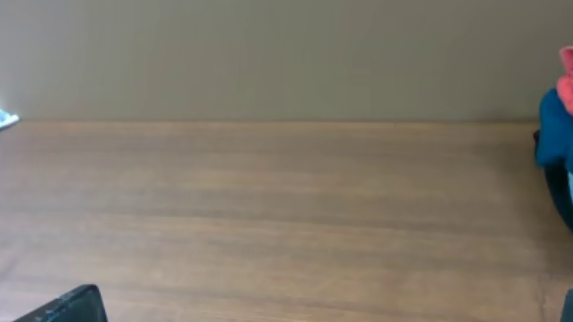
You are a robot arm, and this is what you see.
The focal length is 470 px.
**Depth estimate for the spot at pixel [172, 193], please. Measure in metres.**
0.527

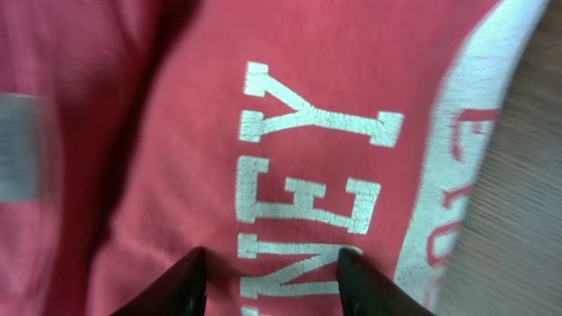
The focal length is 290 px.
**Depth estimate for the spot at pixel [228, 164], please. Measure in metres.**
0.092

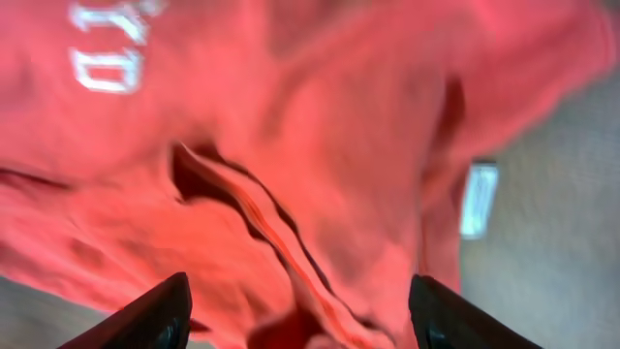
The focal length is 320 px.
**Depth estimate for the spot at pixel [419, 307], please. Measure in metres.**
0.089

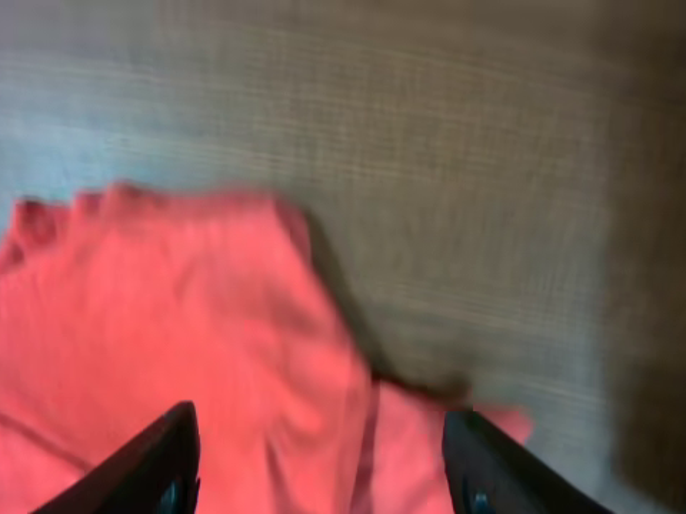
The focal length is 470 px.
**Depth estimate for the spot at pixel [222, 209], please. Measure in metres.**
0.189

